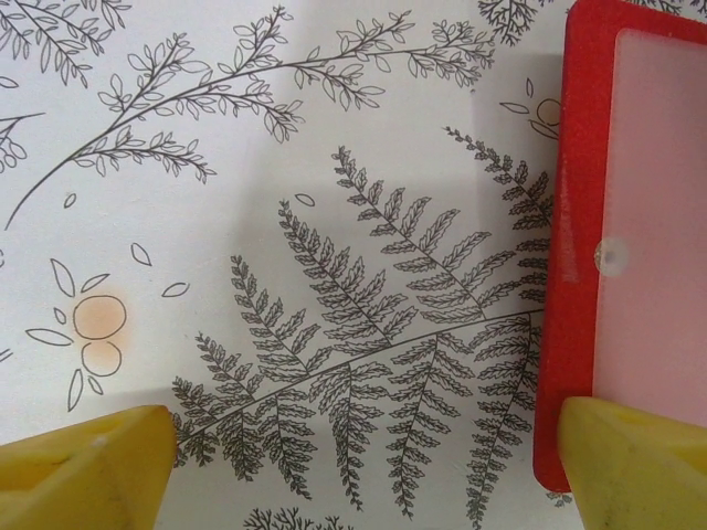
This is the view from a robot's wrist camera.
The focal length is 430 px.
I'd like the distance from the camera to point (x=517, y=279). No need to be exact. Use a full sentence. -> From where the picture was taken, point (x=517, y=279) is about 11 cm away.
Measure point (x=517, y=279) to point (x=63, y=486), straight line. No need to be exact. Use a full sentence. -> The vector from point (x=517, y=279) to point (x=63, y=486) has a length of 10 cm.
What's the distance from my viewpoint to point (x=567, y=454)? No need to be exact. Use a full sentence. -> The distance from the camera to point (x=567, y=454) is 9 cm.
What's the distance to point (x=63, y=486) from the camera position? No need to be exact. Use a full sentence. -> Point (x=63, y=486) lies at roughly 6 cm from the camera.
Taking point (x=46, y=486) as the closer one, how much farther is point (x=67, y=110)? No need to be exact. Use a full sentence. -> The distance from the camera to point (x=67, y=110) exceeds that to point (x=46, y=486) by 5 cm.
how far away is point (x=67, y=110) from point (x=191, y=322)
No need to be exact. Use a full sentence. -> The estimated distance from point (x=67, y=110) to point (x=191, y=322) is 6 cm.
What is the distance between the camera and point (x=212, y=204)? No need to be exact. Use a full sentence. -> Looking through the camera, point (x=212, y=204) is about 11 cm away.
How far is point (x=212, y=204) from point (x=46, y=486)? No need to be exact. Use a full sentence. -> Between point (x=212, y=204) and point (x=46, y=486), the distance is 7 cm.
